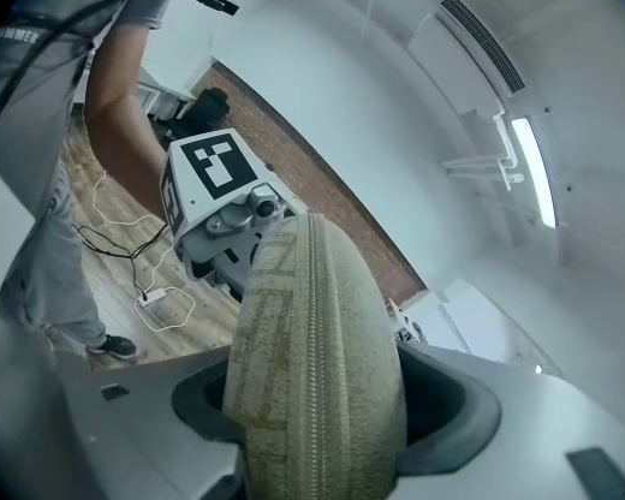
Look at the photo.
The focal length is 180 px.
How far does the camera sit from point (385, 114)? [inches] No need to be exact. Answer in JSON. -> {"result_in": 96}
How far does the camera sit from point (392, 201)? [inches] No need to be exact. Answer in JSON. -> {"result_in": 117}
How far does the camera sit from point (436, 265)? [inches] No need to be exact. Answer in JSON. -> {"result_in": 131}
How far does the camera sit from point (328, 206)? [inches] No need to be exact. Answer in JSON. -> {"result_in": 128}
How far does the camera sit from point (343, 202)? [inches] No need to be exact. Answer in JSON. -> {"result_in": 126}
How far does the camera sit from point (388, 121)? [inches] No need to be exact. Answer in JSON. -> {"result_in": 97}
